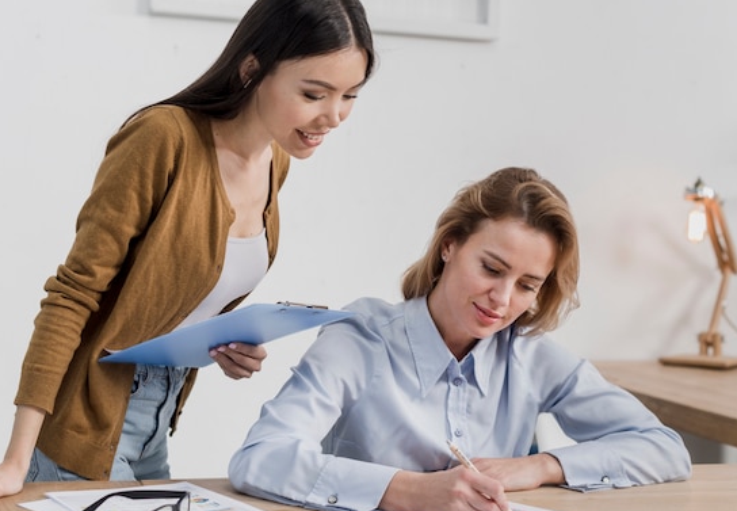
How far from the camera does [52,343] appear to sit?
148cm

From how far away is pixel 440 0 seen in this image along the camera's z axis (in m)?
2.93

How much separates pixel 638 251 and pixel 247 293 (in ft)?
5.52

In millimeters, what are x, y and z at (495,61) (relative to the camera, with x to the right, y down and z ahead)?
(328, -502, 2996)

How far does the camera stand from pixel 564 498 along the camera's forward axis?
1.54 meters

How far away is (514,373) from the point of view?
175 centimetres

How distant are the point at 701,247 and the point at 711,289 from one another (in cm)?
13

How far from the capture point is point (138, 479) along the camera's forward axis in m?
1.73

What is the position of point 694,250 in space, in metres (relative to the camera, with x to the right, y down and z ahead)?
(0.92, -0.02, 3.28)

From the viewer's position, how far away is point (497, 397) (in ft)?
5.71

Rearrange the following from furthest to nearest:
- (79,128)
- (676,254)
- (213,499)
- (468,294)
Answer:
(676,254), (79,128), (468,294), (213,499)

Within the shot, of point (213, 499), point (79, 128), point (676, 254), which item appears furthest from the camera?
point (676, 254)

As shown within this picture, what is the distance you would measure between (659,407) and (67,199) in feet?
4.68

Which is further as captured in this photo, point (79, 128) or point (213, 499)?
point (79, 128)

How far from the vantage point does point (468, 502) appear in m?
1.37

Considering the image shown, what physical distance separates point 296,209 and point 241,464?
141cm

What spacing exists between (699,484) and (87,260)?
36.0 inches

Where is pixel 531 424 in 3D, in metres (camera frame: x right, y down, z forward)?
(0.25, 0.26, 1.77)

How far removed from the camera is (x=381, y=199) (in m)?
2.90

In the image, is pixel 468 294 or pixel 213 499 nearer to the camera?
pixel 213 499

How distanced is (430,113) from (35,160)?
0.98m

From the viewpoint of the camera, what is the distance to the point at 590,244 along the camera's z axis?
10.3 ft

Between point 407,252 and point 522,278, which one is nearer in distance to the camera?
point 522,278
